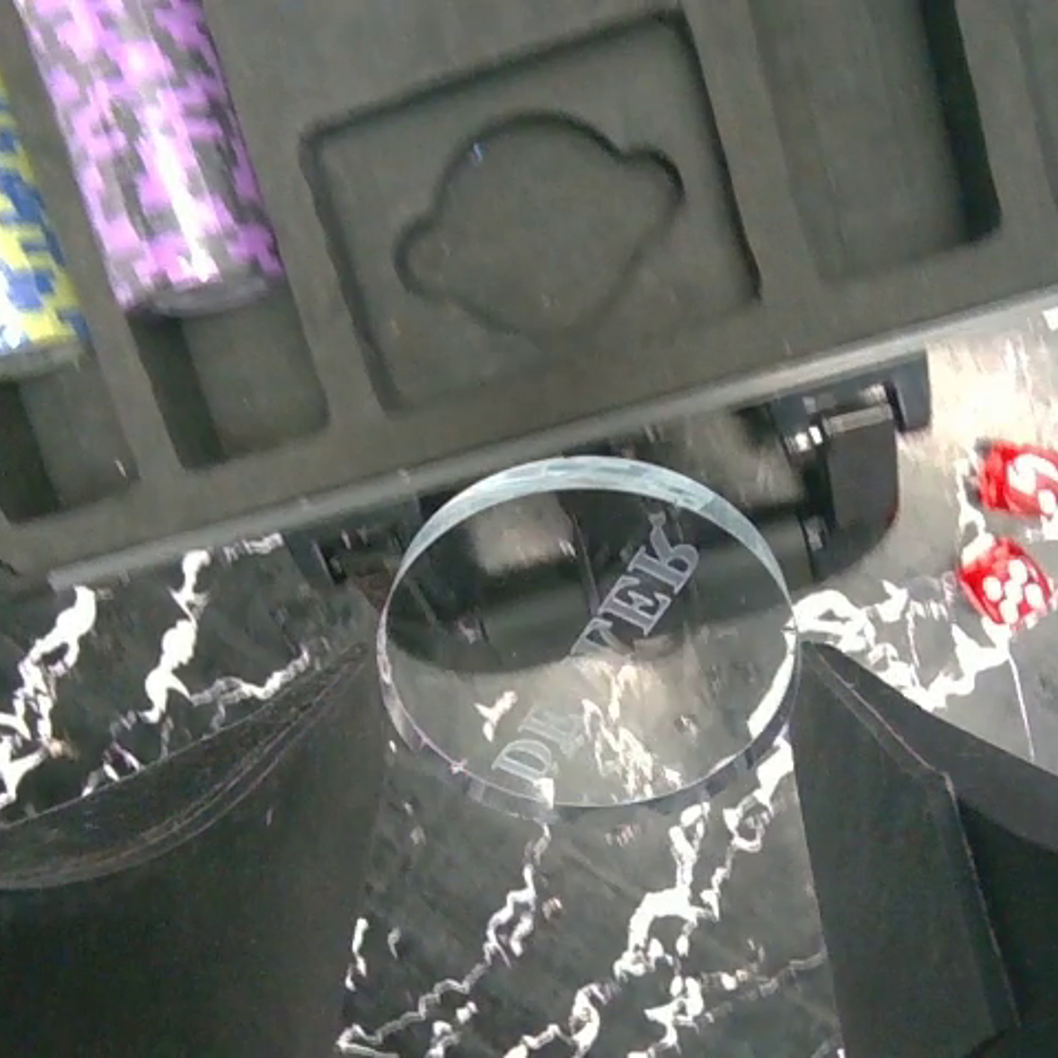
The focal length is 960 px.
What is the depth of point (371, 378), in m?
0.223
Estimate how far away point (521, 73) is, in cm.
21.5
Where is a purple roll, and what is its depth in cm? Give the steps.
Position in the image: (120, 49)
Endpoints: (76, 170), (235, 117)
Size in pixels = √((235 - 76)² + (170 - 117)²) = 168 px
Physical size ≈ 3.6 cm
Distance = focal length × physical size / size in pixels = 960 × 3.6 / 168 = 20.6 cm
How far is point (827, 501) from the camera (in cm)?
24.0
